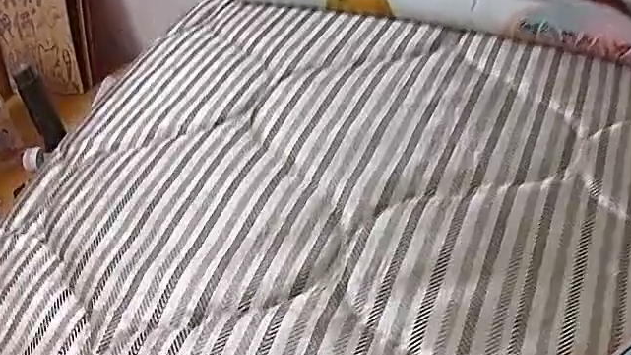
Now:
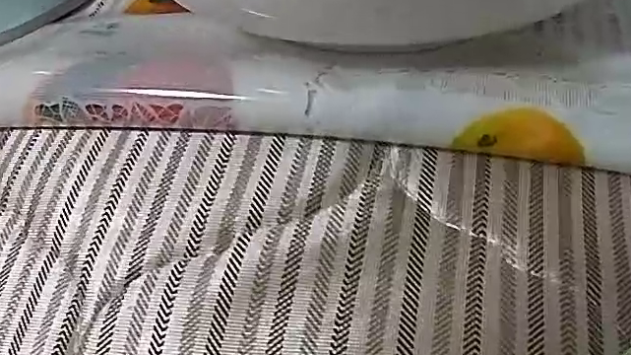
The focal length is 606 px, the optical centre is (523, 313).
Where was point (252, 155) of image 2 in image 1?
out of view
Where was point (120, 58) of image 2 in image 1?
[576, 13]
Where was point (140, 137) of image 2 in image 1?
[586, 62]
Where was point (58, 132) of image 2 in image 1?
[518, 46]
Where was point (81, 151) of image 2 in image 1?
[545, 59]
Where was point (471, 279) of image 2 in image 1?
out of view
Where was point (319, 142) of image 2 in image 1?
out of view
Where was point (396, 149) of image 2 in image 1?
out of view
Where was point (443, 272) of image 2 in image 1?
out of view
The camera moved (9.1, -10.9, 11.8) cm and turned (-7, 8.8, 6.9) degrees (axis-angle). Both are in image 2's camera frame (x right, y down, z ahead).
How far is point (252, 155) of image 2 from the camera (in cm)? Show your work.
In image 1: out of view, so can't triangulate
Depth by eye ≈ 16.1 cm
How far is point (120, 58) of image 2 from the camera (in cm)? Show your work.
In image 1: (576, 13)
Lens distortion: too large to triangulate
Depth by eye ≈ 14.7 cm
